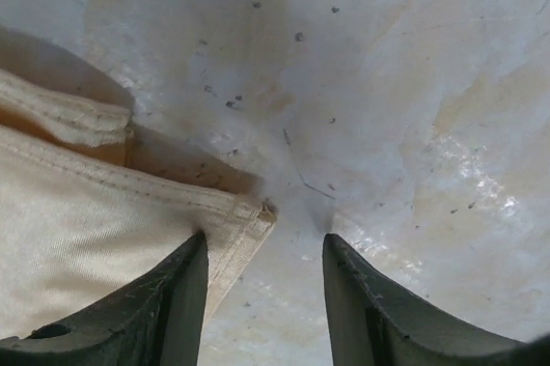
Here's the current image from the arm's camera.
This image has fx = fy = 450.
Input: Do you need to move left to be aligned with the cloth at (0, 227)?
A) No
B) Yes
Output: B
